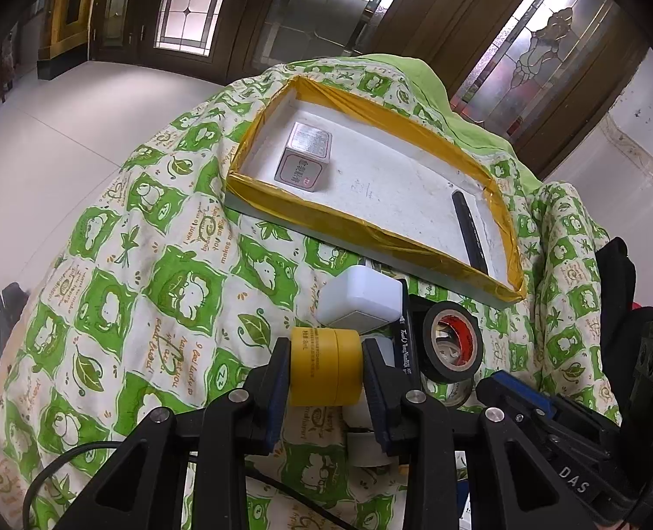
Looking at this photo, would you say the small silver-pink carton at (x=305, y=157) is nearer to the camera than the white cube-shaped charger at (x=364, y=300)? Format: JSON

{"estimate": false}

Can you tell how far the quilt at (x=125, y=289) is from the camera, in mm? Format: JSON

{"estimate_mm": 111}

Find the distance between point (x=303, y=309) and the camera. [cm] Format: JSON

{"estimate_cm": 16.6}

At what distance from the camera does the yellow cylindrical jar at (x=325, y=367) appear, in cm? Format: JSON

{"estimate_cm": 10.1}

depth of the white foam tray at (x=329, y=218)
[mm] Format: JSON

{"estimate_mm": 169}

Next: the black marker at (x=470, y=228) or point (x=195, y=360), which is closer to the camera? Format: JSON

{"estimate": "point (x=195, y=360)"}

